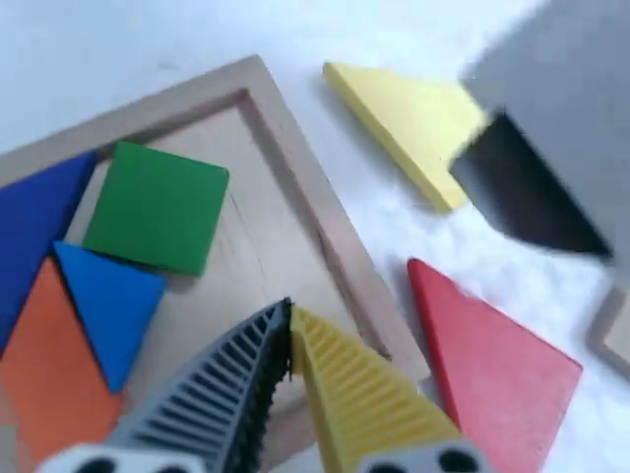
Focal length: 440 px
I'm checking: the point at 223,260 further than 9.5 inches from the camera?

no

Give the depth of the point at 421,284 relative to the camera.

approx. 5.8 inches

I want to know how far the point at 142,420 is from the point at 223,260.

approx. 2.7 inches

Guess how far the point at 447,251 is from the lens.

approx. 6.2 inches

I want to know how far the point at 142,420 is from the camera.

approx. 3.2 inches

The point at 49,317 — depth?

approx. 5.1 inches

For this image, determine the depth of the point at 578,440.

approx. 6.0 inches

